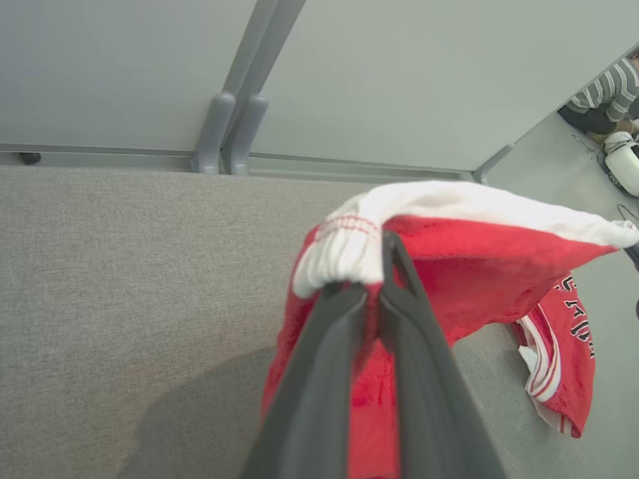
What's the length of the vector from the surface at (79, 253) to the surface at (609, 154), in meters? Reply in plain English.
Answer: 3.357 m
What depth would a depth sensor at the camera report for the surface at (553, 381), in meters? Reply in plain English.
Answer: It's 0.435 m away.
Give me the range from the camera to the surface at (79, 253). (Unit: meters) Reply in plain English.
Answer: Roughly 0.290 m from the viewpoint.
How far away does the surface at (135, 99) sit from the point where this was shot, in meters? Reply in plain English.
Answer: The camera is 0.586 m from the surface at (135, 99).
